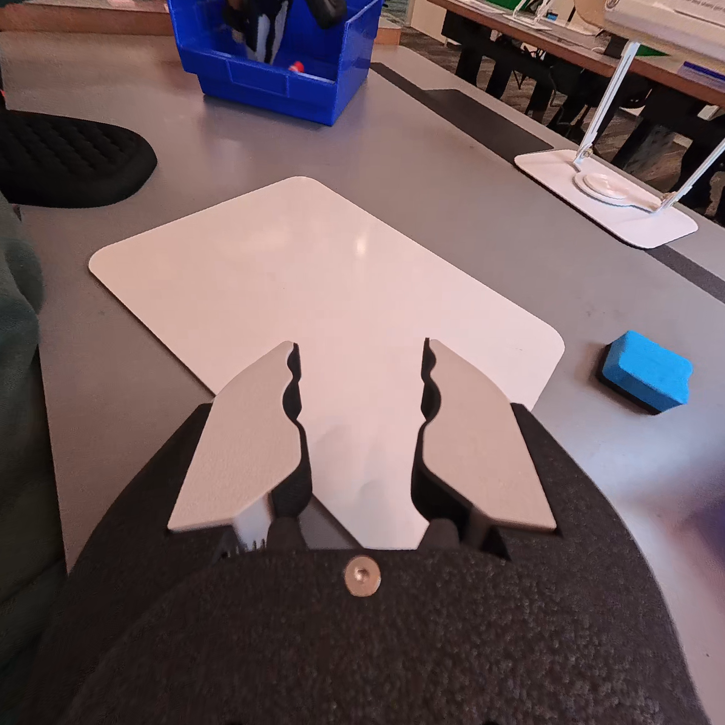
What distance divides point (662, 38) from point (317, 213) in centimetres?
38.1

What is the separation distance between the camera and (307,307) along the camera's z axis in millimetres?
235

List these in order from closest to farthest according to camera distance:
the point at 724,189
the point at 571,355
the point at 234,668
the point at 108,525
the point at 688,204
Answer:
1. the point at 234,668
2. the point at 108,525
3. the point at 571,355
4. the point at 724,189
5. the point at 688,204

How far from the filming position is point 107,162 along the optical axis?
273 mm

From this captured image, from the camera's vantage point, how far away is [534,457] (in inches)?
2.93

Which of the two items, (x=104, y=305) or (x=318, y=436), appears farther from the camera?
(x=104, y=305)

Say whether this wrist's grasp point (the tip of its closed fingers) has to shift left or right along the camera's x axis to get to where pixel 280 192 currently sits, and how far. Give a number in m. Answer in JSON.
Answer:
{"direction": "left", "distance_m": 0.085}

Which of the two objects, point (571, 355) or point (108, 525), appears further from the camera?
point (571, 355)

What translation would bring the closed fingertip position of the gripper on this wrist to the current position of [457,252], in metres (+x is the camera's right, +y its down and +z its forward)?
(0.095, -0.102, 0.160)

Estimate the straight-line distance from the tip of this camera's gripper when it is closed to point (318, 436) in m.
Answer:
0.07

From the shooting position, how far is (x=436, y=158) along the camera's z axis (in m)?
0.42

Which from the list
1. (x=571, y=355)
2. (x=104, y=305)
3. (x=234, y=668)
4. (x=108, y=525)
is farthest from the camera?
(x=571, y=355)

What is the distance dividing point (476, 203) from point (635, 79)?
1643mm

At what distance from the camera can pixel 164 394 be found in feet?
0.60

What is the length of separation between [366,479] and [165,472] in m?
0.12

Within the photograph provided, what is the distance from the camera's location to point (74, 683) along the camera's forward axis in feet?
0.14

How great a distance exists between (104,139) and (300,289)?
256mm

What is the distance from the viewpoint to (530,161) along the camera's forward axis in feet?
1.48

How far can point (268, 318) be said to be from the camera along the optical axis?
224 millimetres

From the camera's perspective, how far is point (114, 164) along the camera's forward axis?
274 mm

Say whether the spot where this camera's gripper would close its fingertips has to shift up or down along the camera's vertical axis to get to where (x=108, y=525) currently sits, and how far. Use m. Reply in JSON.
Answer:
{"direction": "down", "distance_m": 0.041}

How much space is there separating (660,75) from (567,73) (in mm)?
380

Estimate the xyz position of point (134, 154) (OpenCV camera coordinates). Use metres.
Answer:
(-0.216, -0.198, 0.289)

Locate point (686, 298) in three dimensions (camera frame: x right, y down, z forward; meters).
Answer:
(0.338, -0.066, 0.318)

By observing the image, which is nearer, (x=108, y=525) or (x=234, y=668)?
(x=234, y=668)

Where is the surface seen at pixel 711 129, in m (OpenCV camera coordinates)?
(1.298, -0.866, 1.130)

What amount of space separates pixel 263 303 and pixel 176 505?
0.19m
